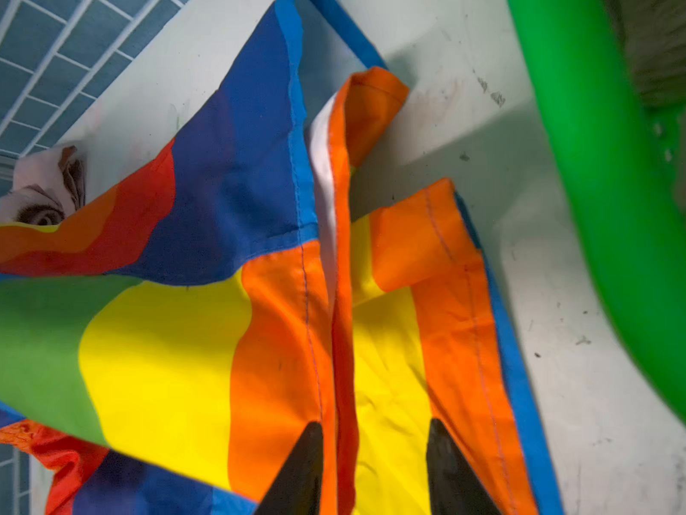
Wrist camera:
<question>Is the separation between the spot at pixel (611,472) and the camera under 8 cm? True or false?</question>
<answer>false</answer>
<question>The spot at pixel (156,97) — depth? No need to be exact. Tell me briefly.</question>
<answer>Roughly 39 cm from the viewpoint.</answer>
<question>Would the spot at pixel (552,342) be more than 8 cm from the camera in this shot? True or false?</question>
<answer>true</answer>
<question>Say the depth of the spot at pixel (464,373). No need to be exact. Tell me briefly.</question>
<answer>15 cm, roughly.</answer>
